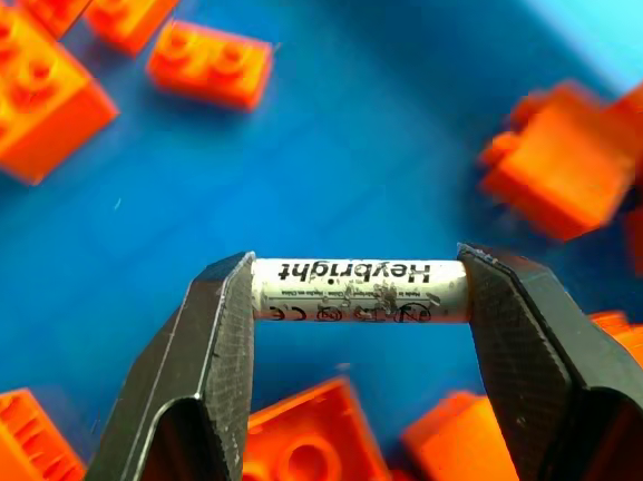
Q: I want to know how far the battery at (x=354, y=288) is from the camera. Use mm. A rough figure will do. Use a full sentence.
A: From the lens, the battery at (x=354, y=288) is about 96 mm away.
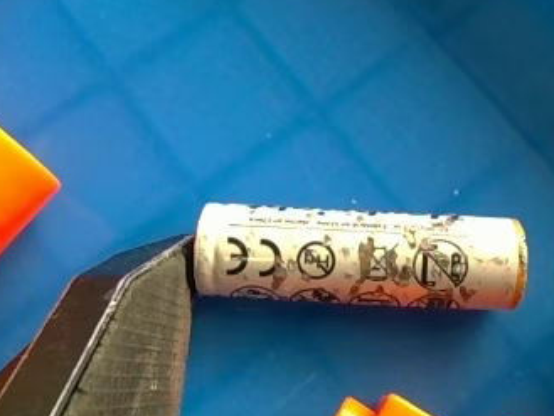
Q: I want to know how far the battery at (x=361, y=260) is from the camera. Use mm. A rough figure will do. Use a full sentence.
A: From the lens, the battery at (x=361, y=260) is about 97 mm away.
